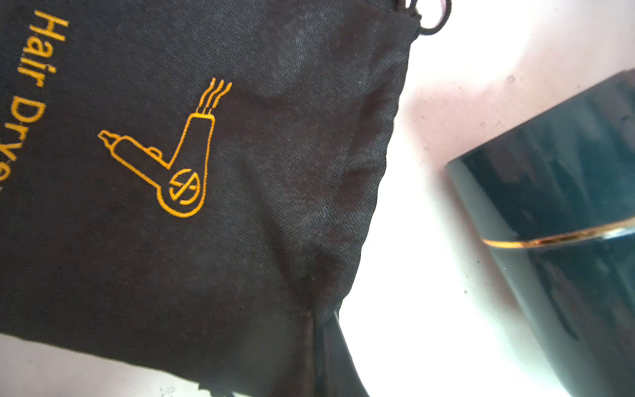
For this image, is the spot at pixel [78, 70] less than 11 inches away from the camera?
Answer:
yes
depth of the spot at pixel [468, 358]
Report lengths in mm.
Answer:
129 millimeters
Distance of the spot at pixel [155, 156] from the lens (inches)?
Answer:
4.7 inches
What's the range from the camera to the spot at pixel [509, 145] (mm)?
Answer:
95 millimeters
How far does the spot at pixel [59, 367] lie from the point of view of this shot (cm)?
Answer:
11.6 centimeters
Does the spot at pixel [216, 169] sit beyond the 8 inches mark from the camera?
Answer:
no
